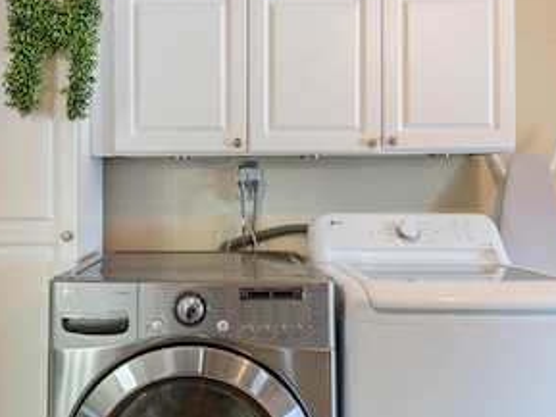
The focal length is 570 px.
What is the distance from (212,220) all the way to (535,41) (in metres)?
1.52

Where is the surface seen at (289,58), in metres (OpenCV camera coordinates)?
(0.03, -0.53, 2.00)

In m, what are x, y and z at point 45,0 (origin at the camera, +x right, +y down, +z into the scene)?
(-0.72, -0.64, 1.66)

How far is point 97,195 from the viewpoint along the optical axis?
2.10m

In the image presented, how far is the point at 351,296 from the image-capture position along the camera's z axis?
1.46 m

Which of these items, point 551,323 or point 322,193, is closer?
point 551,323

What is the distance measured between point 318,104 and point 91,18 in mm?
821

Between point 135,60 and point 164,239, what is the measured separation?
0.74 metres

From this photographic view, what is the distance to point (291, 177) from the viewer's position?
2343 millimetres

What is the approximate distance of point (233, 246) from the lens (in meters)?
2.29

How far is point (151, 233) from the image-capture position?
2273 millimetres

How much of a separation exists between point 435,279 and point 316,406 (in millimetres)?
486

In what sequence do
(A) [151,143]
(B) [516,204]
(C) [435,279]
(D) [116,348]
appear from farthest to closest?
(B) [516,204]
(A) [151,143]
(C) [435,279]
(D) [116,348]

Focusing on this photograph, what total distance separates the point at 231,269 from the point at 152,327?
363mm

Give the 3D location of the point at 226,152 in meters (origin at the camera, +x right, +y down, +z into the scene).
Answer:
(-0.19, -0.20, 2.01)

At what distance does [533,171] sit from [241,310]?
1.45m

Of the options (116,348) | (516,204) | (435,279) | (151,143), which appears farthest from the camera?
(516,204)

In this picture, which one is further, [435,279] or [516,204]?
[516,204]

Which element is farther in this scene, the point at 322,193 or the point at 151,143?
the point at 322,193

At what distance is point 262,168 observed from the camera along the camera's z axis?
232 cm

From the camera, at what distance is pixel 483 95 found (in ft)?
6.80

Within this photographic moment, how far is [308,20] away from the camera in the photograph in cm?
199

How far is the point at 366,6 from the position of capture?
2012 millimetres
